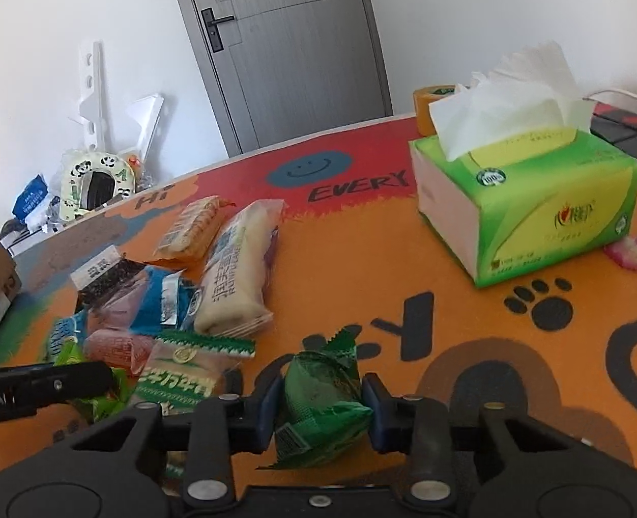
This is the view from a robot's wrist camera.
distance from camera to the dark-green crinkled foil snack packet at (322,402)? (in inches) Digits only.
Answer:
4.5
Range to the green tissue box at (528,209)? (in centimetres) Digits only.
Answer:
17.0
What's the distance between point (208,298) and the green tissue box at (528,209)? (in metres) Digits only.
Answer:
0.175
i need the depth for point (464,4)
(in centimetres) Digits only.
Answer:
83.1
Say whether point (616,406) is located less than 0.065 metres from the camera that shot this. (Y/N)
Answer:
N
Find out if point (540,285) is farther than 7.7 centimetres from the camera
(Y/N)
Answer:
Y
